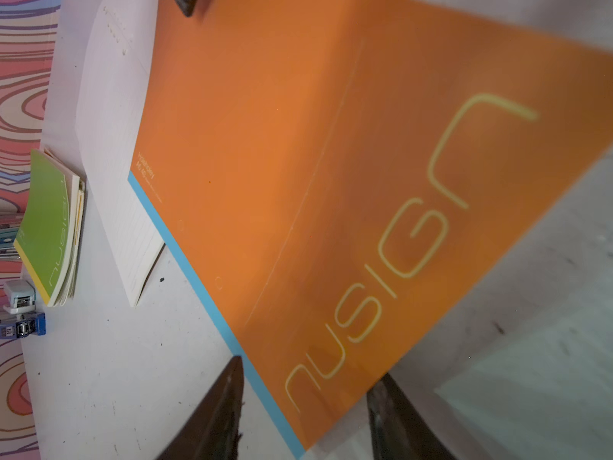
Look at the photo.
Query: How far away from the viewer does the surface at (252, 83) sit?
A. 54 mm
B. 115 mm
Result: B
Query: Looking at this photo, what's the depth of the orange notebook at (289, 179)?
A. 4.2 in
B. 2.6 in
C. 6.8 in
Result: A
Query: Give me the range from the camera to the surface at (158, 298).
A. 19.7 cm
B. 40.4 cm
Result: A
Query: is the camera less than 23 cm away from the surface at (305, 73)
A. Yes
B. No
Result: A
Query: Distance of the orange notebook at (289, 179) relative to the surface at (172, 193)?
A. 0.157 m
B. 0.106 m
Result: B
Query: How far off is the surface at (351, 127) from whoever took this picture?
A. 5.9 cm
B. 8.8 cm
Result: B
